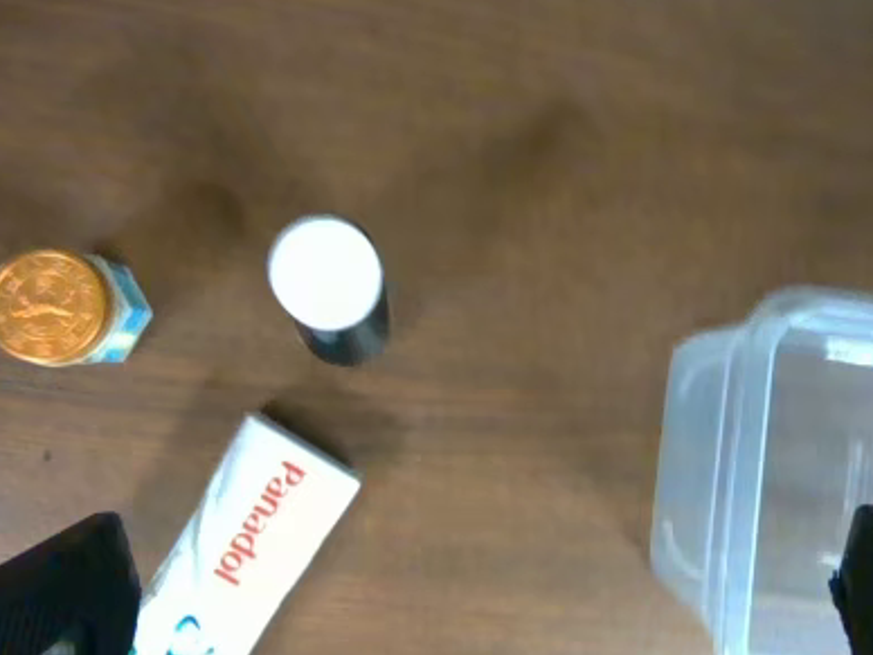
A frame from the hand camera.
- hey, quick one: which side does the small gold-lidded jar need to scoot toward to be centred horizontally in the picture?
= right
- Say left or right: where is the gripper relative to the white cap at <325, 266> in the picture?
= right
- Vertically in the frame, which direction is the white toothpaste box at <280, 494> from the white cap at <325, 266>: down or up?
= down
